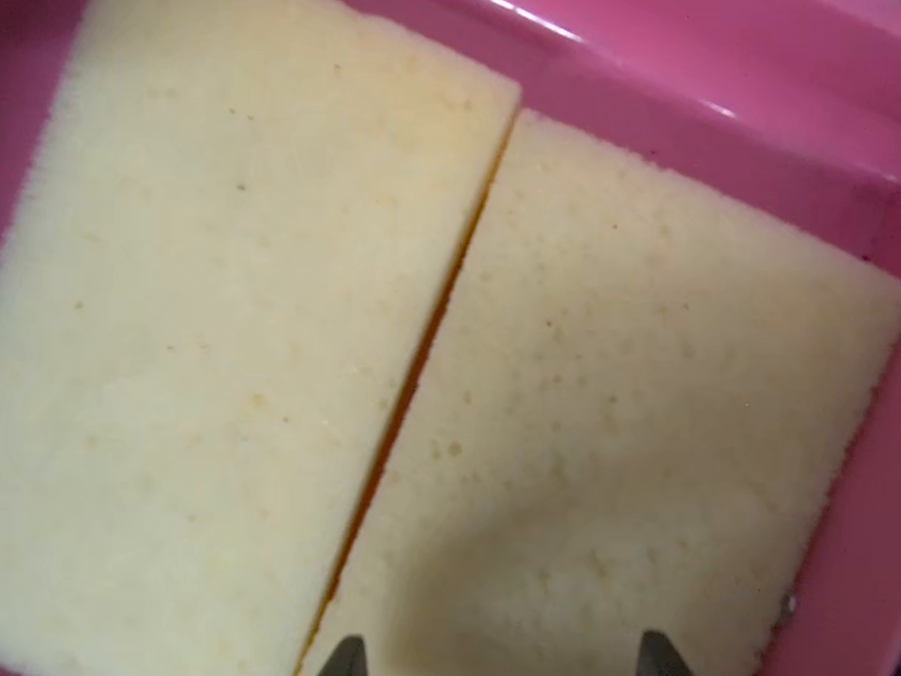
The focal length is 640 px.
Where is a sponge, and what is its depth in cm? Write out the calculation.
Location: (661, 352)
Endpoints: (388, 458), (774, 621)
Size in the image = √((774 − 388)² + (621 − 458)²) = 419 px
Real size ≈ 6.6 cm
Depth = focal length × real size / size in the image = 640 × 6.6 / 419 = 10.1 cm
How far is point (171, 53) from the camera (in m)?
0.104
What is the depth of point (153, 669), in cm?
10.2
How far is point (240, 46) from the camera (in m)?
0.104
